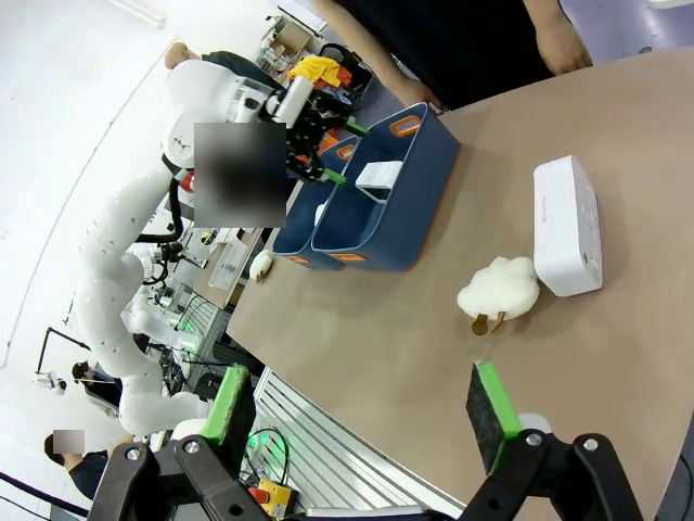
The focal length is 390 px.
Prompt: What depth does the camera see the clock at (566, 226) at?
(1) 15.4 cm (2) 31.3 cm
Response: (2)

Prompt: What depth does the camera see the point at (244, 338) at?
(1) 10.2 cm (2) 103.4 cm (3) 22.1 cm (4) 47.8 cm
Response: (2)

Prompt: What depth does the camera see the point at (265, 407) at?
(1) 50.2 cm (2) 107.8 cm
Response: (2)

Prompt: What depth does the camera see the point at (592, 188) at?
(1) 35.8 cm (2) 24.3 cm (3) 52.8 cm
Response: (1)

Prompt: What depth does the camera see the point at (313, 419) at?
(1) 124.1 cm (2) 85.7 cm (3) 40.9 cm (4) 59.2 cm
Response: (2)

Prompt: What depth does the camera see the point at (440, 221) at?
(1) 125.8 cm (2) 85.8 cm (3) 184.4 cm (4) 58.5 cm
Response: (4)

